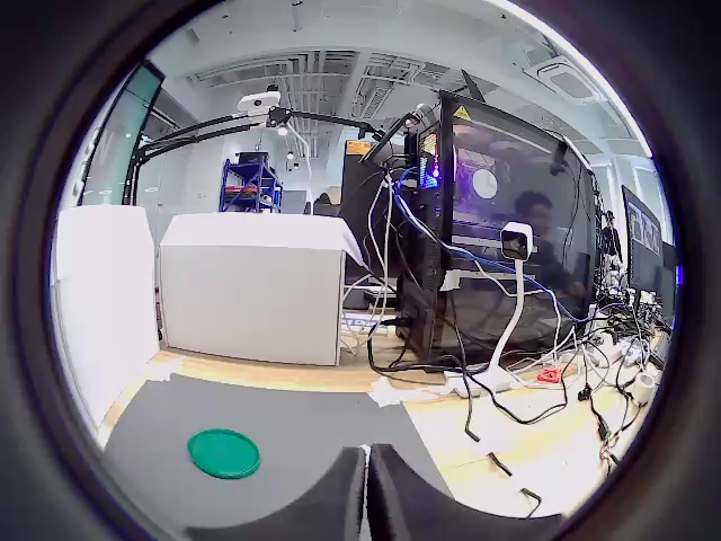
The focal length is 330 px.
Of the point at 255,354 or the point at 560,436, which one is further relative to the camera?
the point at 255,354

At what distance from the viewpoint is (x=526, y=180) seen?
1.564ft

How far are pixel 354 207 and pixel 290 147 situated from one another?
13.390 ft

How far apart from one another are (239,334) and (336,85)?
3.840m

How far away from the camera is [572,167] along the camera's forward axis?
487 mm

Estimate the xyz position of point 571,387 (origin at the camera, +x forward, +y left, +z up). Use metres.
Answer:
(0.386, -0.363, -0.189)

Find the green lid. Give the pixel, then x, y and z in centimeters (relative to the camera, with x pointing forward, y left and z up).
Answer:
[222,454], at (23.6, 14.5, -18.0)

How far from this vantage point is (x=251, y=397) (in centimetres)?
38.2

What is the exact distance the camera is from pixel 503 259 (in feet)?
1.624

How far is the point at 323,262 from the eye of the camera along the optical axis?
0.481 m

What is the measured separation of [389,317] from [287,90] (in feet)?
12.503

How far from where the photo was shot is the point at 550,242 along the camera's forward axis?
509 mm

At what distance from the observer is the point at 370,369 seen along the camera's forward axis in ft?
1.697

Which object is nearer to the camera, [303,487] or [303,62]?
[303,487]

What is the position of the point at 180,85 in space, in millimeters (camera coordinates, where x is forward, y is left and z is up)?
(2005, 2078, 2211)

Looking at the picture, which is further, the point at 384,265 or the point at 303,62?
the point at 303,62

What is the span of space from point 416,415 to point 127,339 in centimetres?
44.4

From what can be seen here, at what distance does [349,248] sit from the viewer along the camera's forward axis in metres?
0.503
